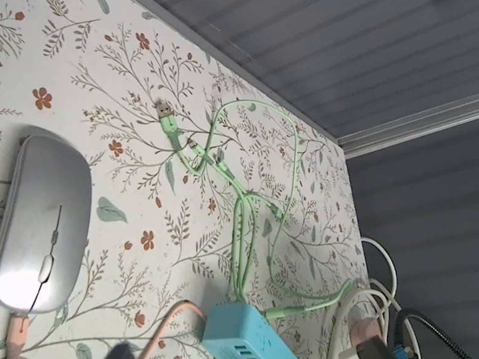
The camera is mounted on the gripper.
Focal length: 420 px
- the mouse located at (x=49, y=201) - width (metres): 0.053
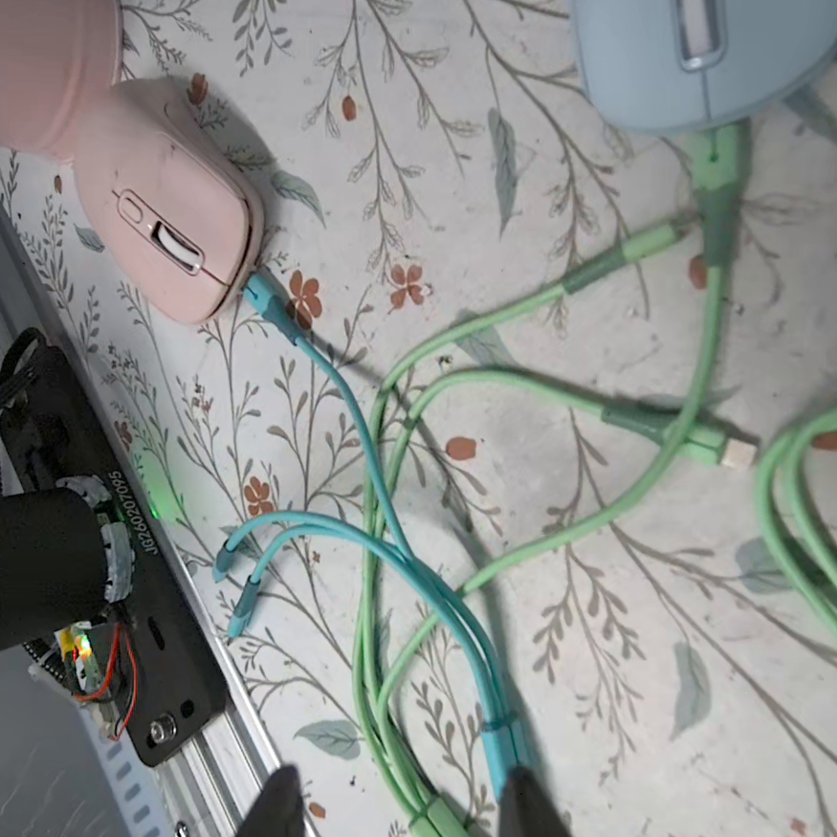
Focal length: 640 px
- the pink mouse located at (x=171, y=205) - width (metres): 0.057
